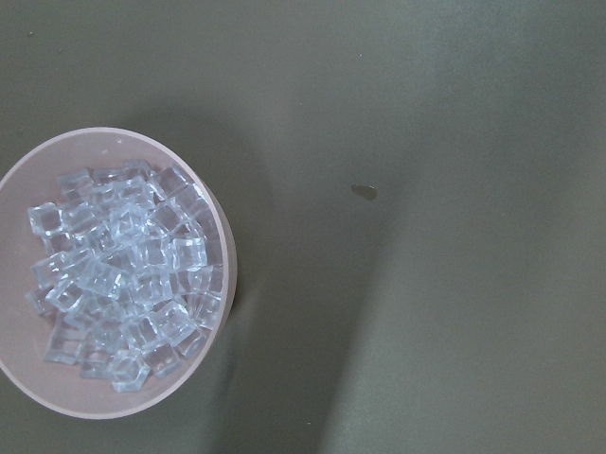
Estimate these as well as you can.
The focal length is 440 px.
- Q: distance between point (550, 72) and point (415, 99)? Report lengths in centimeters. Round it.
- roughly 10 centimeters
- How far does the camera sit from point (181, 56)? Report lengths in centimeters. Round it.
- roughly 40 centimeters
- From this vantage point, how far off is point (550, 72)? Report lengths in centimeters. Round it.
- roughly 34 centimeters
